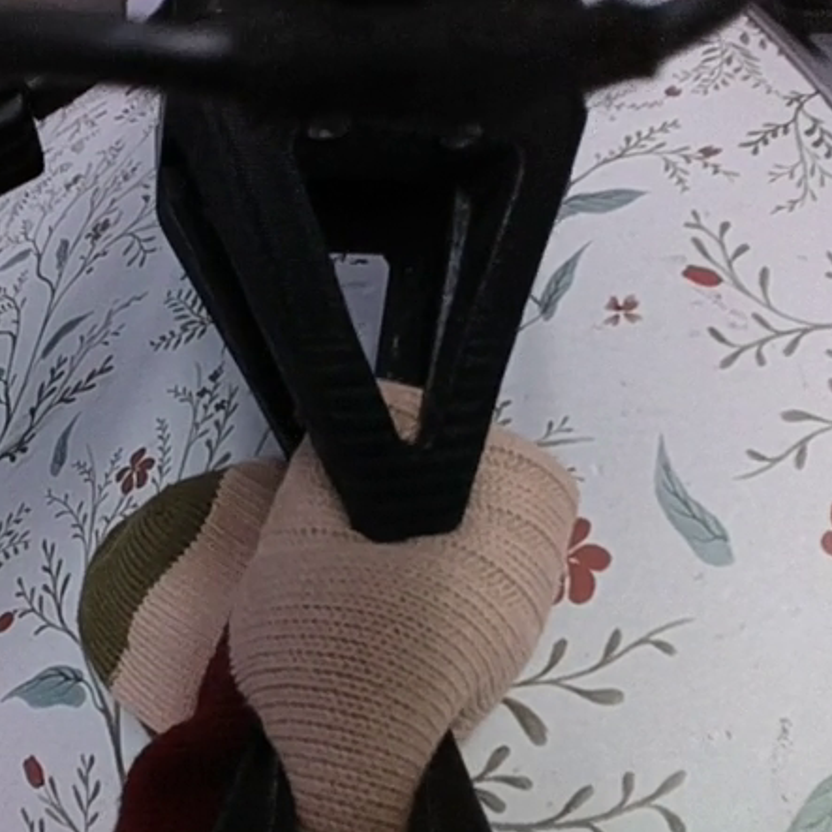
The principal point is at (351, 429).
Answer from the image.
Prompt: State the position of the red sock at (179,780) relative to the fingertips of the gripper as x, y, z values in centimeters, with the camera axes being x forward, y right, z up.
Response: [-0.5, -2.8, -0.4]

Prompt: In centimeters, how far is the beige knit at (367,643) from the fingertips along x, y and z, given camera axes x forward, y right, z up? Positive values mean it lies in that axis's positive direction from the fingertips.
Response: [-1.3, 0.2, 2.4]

